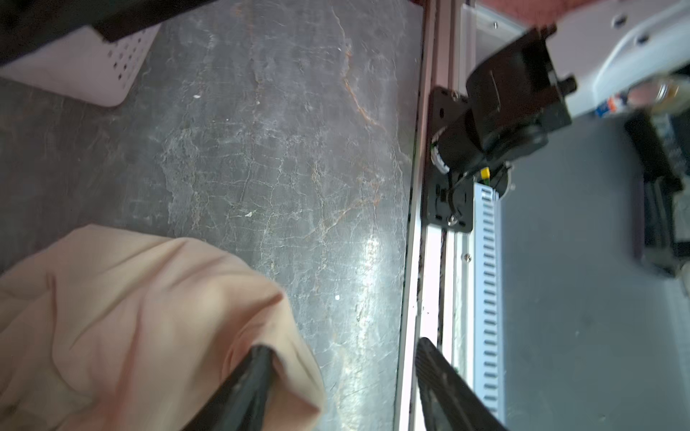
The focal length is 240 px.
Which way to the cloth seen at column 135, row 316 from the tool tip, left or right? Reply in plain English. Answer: Hmm, left.
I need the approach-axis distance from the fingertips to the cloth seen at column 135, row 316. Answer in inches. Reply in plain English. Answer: 2.2 inches or so.
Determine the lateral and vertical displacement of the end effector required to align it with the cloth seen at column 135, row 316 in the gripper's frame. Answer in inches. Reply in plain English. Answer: It's 5.4 inches to the left and 1.7 inches down in the gripper's frame.
